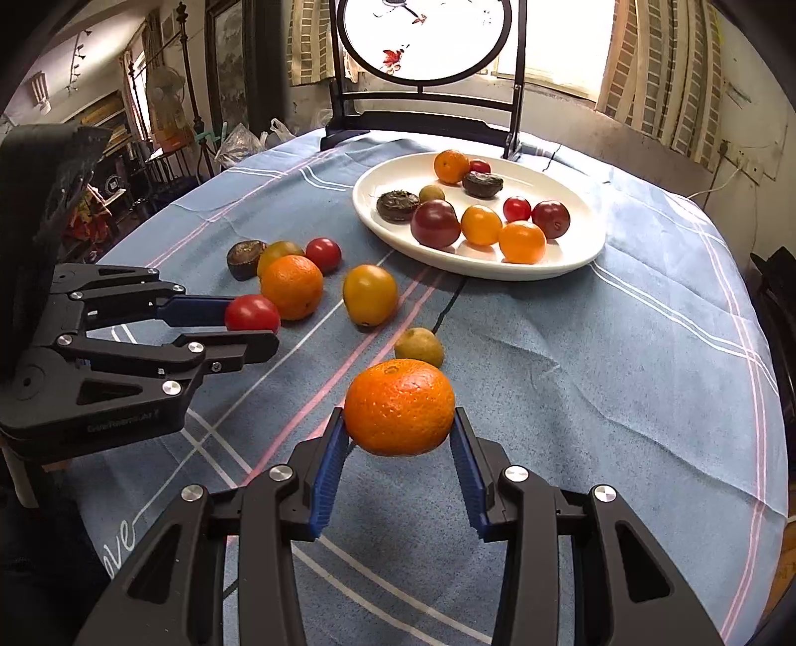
Compared with panning right, does panning the camera left carry less or more chance of the white plate at (581, 243) blocking the middle of the view?
(A) less (B) more
Answer: A
To drag the white plate at (581, 243) toward the middle of the image, which side of it do you hold, left or right?
(A) left (B) right
Answer: A
Suppose a depth sensor read the orange fruit at (402, 402) as exactly as far away as the small red tomato at (252, 310), and the reading for the small red tomato at (252, 310) was accurate. Was the reading for the orange fruit at (402, 402) too low or too high?
(A) too high (B) too low
Answer: A
Sweeping the orange fruit at (402, 402) away from the small red tomato at (252, 310) means moving it which way in the image, left or right?
(A) left (B) right
Answer: B
From the camera's viewpoint, on which side of the small red tomato at (252, 310) is the orange fruit at (402, 402) located: right or left?
(A) left (B) right
Answer: B
